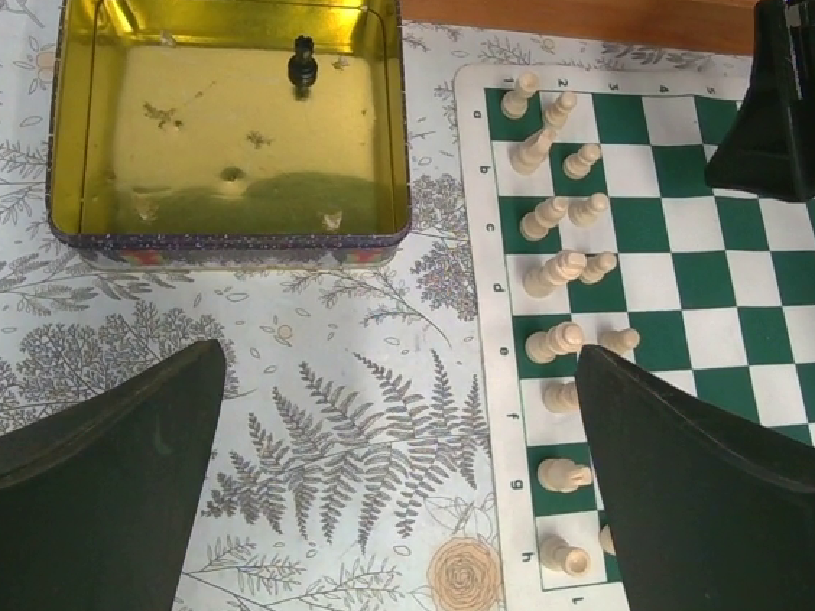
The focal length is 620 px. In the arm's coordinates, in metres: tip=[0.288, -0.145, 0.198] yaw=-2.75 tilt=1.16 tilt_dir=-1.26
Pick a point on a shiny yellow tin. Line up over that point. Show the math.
Shiny yellow tin: at (223, 165)
Going straight down, the gripper lands at: (338, 413)
Gap right in the image ~ -0.070 m
Gap up in the image ~ 0.135 m
Image right, in the arm's axes = (cos(yaw), sin(yaw)) = (cos(-2.75), sin(-2.75)) = (-0.924, -0.382)
Image up, in the arm's axes = (-sin(yaw), cos(yaw)) = (0.382, -0.924)
Move = gap right * image right + gap up * image up = -0.070 * (-0.924, -0.382) + 0.135 * (0.382, -0.924) = (0.116, -0.098) m
New position = tip + move = (0.288, -0.145) + (0.116, -0.098) = (0.404, -0.243) m
Distance to move = sqrt(0.116**2 + (-0.098)**2) = 0.152 m
Lined up before the move (within 0.02 m)? 0.152 >= 0.02, so no
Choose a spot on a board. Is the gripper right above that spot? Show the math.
Board: at (721, 286)
Going straight down, the gripper lands at: (338, 413)
Gap right in the image ~ 0.239 m
Gap up in the image ~ 0.081 m
Image right, in the arm's axes = (cos(yaw), sin(yaw)) = (cos(-2.75), sin(-2.75)) = (-0.924, -0.382)
Image up, in the arm's axes = (-sin(yaw), cos(yaw)) = (0.382, -0.924)
Move = gap right * image right + gap up * image up = 0.239 * (-0.924, -0.382) + 0.081 * (0.382, -0.924) = (-0.190, -0.166) m
New position = tip + move = (0.288, -0.145) + (-0.190, -0.166) = (0.098, -0.311) m
Distance to move = sqrt((-0.190)**2 + (-0.166)**2) = 0.252 m
Lined up (within 0.02 m)? 0.252 >= 0.02, so no
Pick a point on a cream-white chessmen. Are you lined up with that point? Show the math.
Cream-white chessmen: at (522, 93)
Going straight down, the gripper lands at: (338, 413)
Gap right in the image ~ 0.099 m
Gap up in the image ~ 0.184 m
Image right, in the arm's axes = (cos(yaw), sin(yaw)) = (cos(-2.75), sin(-2.75)) = (-0.924, -0.382)
Image up, in the arm's axes = (-sin(yaw), cos(yaw)) = (0.382, -0.924)
Move = gap right * image right + gap up * image up = 0.099 * (-0.924, -0.382) + 0.184 * (0.382, -0.924) = (-0.021, -0.208) m
New position = tip + move = (0.288, -0.145) + (-0.021, -0.208) = (0.267, -0.353) m
Distance to move = sqrt((-0.021)**2 + (-0.208)**2) = 0.209 m
Lined up (within 0.02 m)? 0.209 >= 0.02, so no
